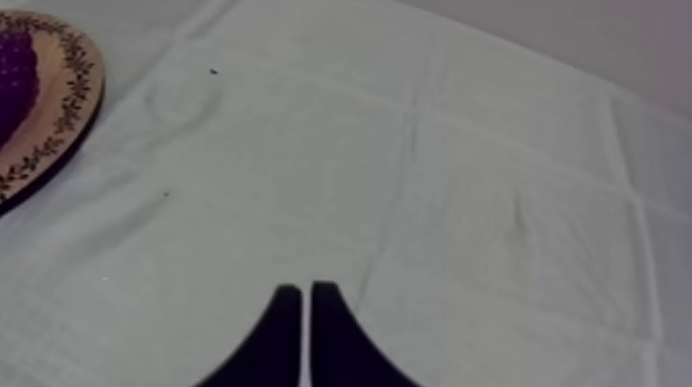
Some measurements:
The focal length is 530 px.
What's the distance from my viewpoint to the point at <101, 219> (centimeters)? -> 29.7 cm.
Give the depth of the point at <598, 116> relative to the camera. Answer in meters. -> 0.527 m.
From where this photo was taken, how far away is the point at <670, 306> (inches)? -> 14.4 in.
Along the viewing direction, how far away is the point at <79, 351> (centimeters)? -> 24.0 cm.
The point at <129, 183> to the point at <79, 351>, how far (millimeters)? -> 120 mm.
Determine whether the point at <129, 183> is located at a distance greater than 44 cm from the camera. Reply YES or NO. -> NO.
